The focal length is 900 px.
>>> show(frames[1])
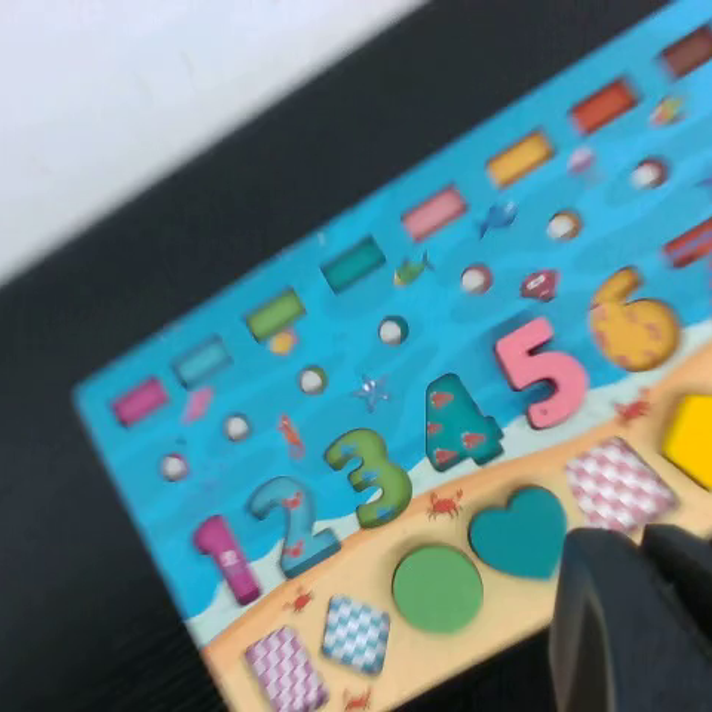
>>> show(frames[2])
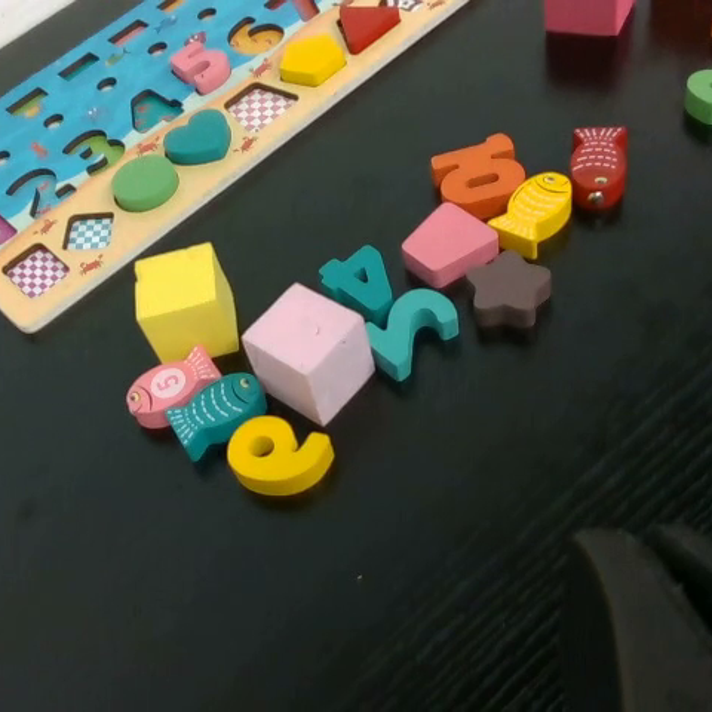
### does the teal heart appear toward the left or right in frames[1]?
right

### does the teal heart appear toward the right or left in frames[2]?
left

